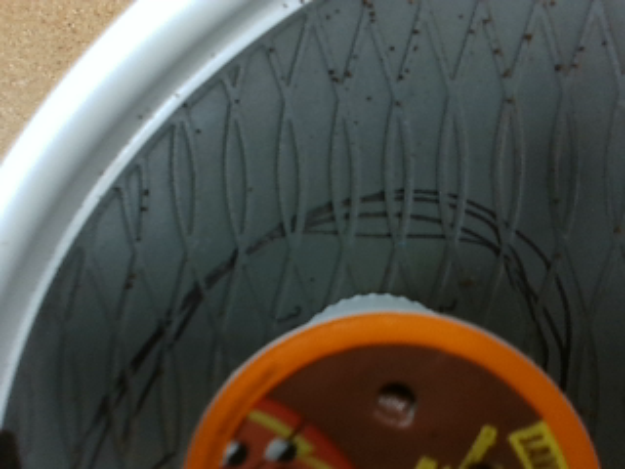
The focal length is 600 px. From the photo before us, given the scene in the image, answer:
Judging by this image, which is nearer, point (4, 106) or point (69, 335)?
point (69, 335)

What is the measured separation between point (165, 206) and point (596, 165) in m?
0.080

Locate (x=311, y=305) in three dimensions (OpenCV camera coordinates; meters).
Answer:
(-0.002, 0.014, 0.115)

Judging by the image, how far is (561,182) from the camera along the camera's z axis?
109 millimetres

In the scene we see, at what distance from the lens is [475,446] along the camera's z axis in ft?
0.239

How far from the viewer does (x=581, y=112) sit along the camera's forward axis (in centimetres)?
10.8

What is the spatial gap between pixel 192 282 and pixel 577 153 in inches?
2.97

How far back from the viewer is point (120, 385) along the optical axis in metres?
0.119

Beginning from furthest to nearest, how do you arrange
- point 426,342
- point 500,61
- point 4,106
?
point 4,106
point 500,61
point 426,342

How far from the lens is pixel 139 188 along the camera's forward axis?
114 millimetres

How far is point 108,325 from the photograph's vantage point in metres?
0.118

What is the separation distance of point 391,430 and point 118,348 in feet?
0.218

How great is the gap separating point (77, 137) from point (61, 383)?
4.9 centimetres

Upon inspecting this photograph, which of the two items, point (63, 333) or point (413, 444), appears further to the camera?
point (63, 333)

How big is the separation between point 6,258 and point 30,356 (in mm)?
22

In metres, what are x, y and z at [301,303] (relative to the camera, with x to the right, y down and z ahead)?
(-0.004, 0.014, 0.116)

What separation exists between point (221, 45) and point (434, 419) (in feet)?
0.242

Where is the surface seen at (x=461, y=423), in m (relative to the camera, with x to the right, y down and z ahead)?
(0.017, 0.023, 0.073)

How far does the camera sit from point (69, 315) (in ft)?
0.388

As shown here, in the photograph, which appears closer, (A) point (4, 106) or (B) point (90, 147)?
(B) point (90, 147)

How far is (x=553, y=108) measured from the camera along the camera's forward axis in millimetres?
108

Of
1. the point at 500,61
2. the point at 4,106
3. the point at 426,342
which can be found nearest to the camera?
the point at 426,342

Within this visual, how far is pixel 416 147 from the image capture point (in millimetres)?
110
